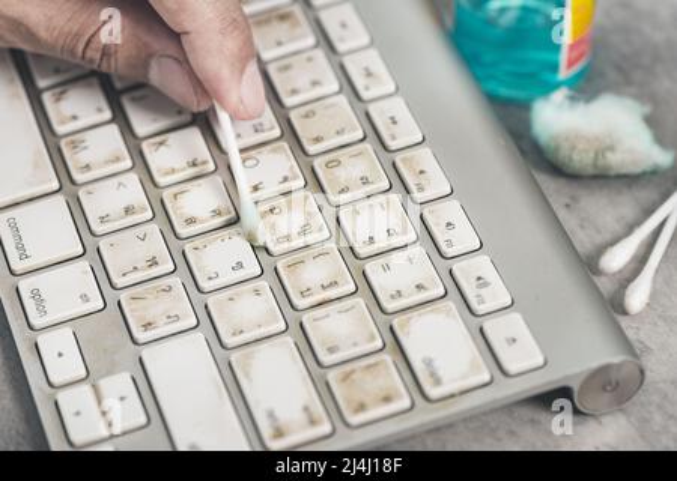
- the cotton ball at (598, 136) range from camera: 458 millimeters
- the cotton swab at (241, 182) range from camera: 431 millimeters
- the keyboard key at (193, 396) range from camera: 402 millimeters
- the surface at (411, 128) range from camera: 448 millimeters
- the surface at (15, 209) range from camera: 441 millimeters
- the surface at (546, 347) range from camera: 404 millimeters
